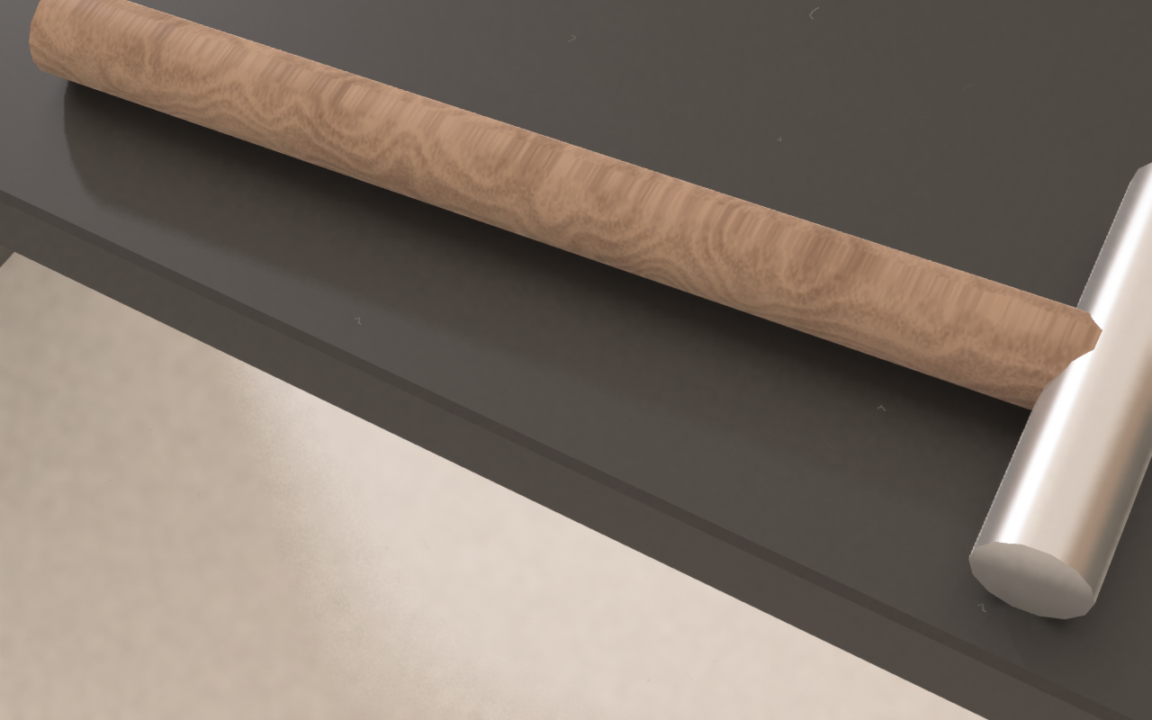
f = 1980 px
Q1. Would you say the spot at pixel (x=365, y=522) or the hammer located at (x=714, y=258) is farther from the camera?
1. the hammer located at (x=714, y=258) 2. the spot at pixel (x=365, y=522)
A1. 2

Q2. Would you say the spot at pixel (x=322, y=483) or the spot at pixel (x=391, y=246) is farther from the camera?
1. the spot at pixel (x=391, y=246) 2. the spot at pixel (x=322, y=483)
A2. 2

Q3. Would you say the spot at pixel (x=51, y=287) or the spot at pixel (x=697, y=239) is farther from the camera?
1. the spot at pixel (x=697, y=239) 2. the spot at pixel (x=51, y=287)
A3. 2

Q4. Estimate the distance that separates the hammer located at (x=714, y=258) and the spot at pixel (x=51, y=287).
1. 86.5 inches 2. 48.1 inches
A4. 2

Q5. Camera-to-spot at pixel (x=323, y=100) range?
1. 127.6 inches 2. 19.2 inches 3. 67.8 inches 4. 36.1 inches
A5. 2

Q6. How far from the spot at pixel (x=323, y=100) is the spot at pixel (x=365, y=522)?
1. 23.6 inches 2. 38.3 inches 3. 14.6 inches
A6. 2

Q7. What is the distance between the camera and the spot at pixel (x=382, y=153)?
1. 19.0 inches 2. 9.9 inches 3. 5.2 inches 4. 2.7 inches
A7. 1

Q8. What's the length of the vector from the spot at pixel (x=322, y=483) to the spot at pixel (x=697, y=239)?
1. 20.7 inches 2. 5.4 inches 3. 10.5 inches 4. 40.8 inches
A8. 4

